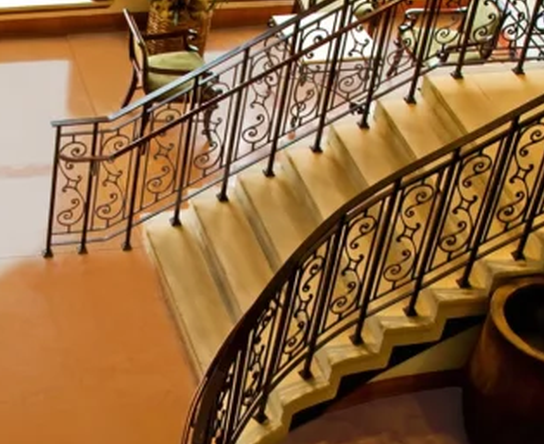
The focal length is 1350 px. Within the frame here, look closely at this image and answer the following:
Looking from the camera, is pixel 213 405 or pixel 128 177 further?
pixel 128 177

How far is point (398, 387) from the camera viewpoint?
274 inches

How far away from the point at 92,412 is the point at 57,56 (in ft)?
12.3

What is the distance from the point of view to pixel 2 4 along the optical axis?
9844 mm

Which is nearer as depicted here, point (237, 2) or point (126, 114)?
point (126, 114)

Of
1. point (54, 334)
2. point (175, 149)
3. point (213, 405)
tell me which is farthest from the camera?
point (175, 149)

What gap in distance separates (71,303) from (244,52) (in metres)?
1.92

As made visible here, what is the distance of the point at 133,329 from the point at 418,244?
63.4 inches

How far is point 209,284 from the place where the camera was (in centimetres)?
736

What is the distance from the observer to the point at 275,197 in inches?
296

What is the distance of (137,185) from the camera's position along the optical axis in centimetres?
816

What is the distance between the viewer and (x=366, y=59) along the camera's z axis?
7.91 meters

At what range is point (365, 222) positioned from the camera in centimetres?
687

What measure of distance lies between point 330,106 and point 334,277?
5.90 feet

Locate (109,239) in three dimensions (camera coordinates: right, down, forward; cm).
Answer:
(-93, 10, 781)

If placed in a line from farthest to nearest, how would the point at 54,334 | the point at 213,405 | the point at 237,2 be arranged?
1. the point at 237,2
2. the point at 54,334
3. the point at 213,405

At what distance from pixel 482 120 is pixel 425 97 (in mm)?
455

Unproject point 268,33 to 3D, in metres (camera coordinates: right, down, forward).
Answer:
(-0.02, -1.07, 7.76)

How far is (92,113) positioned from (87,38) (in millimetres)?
1057

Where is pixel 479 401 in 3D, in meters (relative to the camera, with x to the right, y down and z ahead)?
(1.01, 0.87, 6.46)

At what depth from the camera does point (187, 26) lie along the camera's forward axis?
9714 millimetres

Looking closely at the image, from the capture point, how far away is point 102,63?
32.0 ft
